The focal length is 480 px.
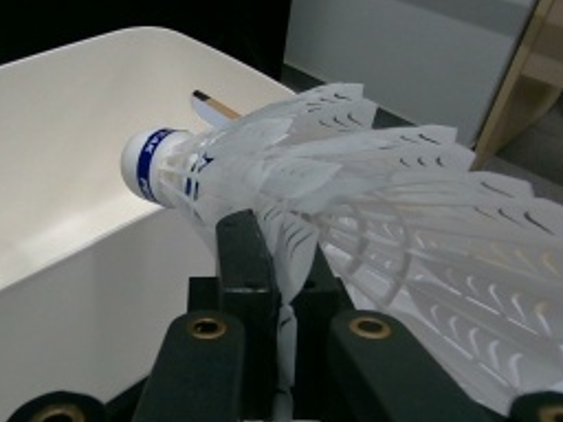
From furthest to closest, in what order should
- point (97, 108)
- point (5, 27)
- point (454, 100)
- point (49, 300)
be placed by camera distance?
1. point (454, 100)
2. point (5, 27)
3. point (97, 108)
4. point (49, 300)

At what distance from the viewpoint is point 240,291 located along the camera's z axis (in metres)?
0.078

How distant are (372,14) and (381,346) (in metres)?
1.560

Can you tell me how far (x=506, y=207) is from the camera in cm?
12.5

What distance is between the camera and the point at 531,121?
1.769 metres

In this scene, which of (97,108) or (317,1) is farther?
(317,1)

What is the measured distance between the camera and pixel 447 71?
1.441m

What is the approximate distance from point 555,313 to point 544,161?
5.588ft

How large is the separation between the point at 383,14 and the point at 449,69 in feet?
0.824

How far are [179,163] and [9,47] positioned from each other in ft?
3.485

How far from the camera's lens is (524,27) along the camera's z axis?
127.8cm

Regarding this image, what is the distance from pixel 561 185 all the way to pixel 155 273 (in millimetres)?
1595

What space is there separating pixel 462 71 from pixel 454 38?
0.094m

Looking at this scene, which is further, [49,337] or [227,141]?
[49,337]

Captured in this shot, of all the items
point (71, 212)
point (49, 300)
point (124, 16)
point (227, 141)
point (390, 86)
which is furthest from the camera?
point (390, 86)

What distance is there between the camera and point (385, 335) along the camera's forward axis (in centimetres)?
7.1

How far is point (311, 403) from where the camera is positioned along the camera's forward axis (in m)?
0.078

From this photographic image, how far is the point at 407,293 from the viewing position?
0.434ft

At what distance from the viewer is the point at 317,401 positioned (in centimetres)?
7.8

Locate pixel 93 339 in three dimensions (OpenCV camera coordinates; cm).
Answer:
(-9.6, 6.6, 23.1)

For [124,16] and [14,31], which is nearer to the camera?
[14,31]

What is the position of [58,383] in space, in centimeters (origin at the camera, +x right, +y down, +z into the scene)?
(-11.5, 9.0, 23.1)

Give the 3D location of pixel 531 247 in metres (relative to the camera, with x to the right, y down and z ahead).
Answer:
(0.059, 0.009, 0.123)
